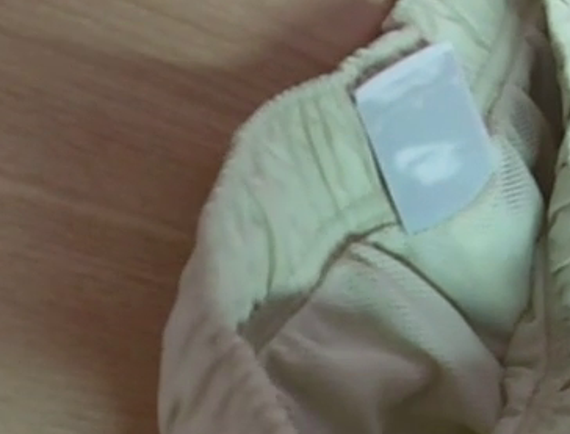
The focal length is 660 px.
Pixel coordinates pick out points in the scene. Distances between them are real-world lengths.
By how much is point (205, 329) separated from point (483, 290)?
101 millimetres

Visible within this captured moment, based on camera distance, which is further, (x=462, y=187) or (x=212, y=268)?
(x=462, y=187)

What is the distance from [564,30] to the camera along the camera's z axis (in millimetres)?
201

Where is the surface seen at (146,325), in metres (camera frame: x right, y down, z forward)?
(-0.033, 0.026, 0.156)

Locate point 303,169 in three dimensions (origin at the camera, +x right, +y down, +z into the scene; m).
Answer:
(0.004, -0.011, 0.159)

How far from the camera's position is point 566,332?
17.5 centimetres

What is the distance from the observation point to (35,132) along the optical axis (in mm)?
149

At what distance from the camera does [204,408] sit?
0.103 meters

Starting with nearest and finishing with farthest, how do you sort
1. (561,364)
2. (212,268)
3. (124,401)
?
(212,268)
(124,401)
(561,364)

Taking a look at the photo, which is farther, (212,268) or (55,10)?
(55,10)

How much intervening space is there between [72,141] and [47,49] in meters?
0.025

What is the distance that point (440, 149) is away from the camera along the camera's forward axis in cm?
16.9

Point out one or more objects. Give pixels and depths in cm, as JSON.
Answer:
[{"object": "white label", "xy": [422, 130], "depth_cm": 16.6}]

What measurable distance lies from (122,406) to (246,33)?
0.103 metres

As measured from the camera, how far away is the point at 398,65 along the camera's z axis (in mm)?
161

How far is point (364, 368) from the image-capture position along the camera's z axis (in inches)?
6.49

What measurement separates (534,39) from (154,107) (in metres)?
0.137

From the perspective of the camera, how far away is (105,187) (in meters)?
0.155
